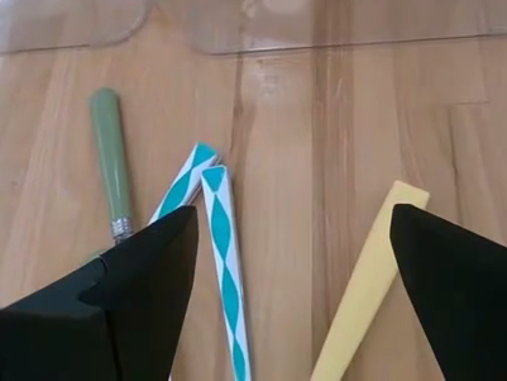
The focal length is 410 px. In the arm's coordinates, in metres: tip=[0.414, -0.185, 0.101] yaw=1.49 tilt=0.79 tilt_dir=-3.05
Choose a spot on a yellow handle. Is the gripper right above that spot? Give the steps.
Yellow handle: pixel (368, 286)
Spot straight below the gripper: (312, 280)
Error right in the image: about 0.026 m
Error up in the image: about -0.004 m
Image right, in the arm's axes = (cos(yaw), sin(yaw)) = (cos(1.49), sin(1.49)) = (0.081, 0.997)
Image up, in the arm's axes = (-sin(yaw), cos(yaw)) = (-0.997, 0.081)
Move = error right * image right + error up * image up = 0.026 * (0.081, 0.997) + (-0.004) * (-0.997, 0.081) = (0.006, 0.026) m
New position = tip + move = (0.414, -0.185) + (0.006, 0.026) = (0.420, -0.159) m
Distance to move = sqrt(0.006^2 + 0.026^2) = 0.027 m
Lined up (within 0.02 m)? 0.027 >= 0.02, so no
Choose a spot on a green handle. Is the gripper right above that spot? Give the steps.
Green handle: pixel (109, 160)
Spot straight below the gripper: (312, 280)
Error right in the image: about -0.120 m
Error up in the image: about 0.074 m
Image right, in the arm's axes = (cos(yaw), sin(yaw)) = (cos(1.49), sin(1.49)) = (0.081, 0.997)
Image up, in the arm's axes = (-sin(yaw), cos(yaw)) = (-0.997, 0.081)
Move = error right * image right + error up * image up = -0.120 * (0.081, 0.997) + 0.074 * (-0.997, 0.081) = (-0.083, -0.114) m
New position = tip + move = (0.414, -0.185) + (-0.083, -0.114) = (0.331, -0.299) m
Distance to move = sqrt((-0.083)^2 + (-0.114)^2) = 0.141 m
Lined up (within 0.02 m)? 0.141 >= 0.02, so no
